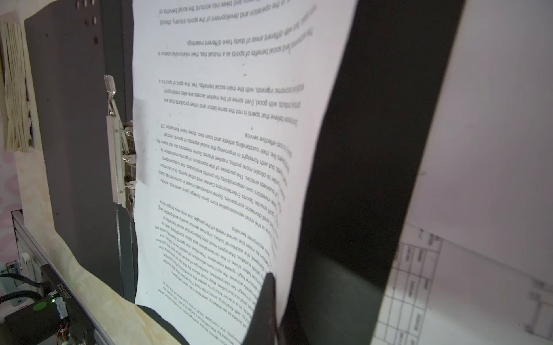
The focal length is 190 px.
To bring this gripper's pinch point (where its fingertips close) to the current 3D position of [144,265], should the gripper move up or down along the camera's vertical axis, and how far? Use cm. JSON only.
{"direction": "down", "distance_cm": 4.0}

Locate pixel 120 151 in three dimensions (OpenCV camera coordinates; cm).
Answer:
(-12.5, -1.6, 15.7)

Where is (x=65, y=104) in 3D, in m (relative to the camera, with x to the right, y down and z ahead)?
(-0.251, -0.077, 0.231)

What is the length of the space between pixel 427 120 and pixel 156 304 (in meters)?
0.27

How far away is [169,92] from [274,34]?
0.295 feet

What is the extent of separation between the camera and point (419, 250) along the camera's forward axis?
0.09 meters

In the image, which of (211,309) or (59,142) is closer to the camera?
(211,309)

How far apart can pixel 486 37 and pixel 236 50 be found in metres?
0.11

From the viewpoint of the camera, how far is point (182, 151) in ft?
0.47

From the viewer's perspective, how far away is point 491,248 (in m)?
0.08

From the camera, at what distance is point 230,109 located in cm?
11.6

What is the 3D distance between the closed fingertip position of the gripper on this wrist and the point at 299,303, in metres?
0.04

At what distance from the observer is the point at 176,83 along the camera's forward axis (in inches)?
5.35

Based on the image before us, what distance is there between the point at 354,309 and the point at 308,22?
138 mm

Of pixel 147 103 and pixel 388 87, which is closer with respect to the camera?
pixel 388 87

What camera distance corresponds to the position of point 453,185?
0.263 feet

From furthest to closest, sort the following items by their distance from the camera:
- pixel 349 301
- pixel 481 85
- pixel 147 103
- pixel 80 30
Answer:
pixel 80 30 > pixel 147 103 > pixel 349 301 > pixel 481 85

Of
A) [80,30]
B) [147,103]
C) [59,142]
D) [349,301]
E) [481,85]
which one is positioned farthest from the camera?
[59,142]

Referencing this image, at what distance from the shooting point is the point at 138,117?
16.3 centimetres

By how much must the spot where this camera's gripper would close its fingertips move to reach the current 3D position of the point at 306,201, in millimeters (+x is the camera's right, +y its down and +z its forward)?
(19, -36, 13)

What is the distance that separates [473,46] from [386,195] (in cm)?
6.1

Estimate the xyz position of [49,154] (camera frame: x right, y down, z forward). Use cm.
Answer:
(-33.8, -2.6, 28.9)

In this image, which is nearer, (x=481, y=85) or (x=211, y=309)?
(x=481, y=85)

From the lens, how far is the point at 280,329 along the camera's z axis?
0.205ft

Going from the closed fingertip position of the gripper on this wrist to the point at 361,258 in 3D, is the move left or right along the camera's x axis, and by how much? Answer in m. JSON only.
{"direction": "right", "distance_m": 0.046}

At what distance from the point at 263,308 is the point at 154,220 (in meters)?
0.15

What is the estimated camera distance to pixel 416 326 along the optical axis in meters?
0.09
